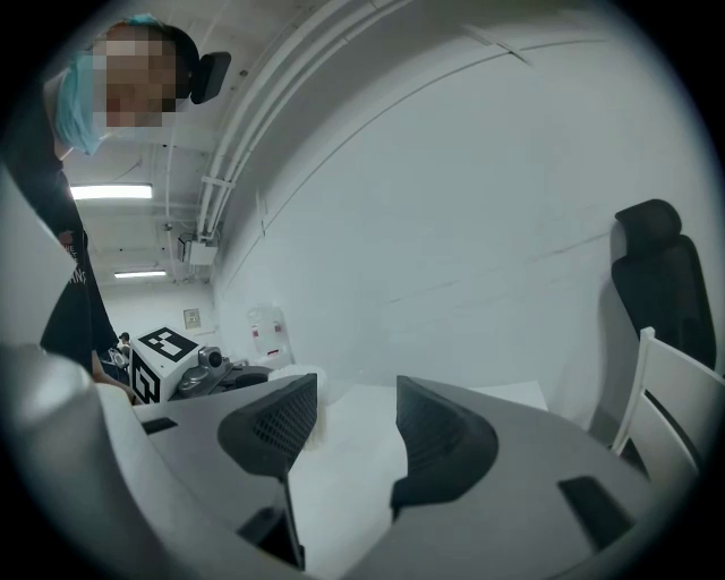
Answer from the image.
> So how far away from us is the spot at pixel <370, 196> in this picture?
0.832 meters
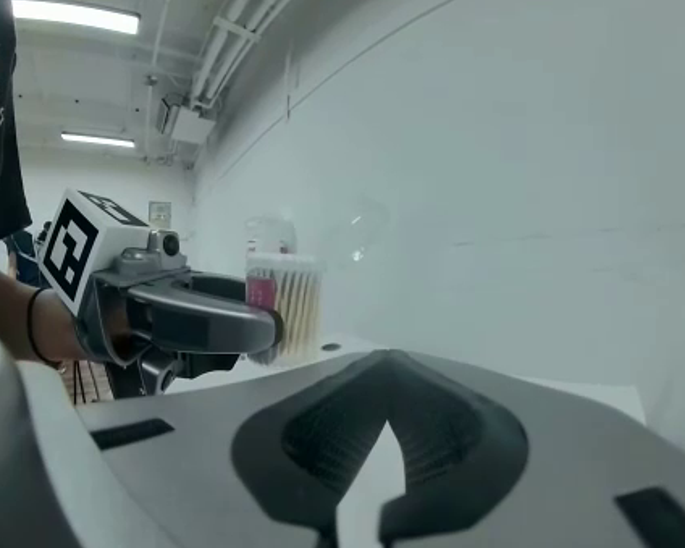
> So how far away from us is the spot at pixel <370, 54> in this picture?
0.915 meters
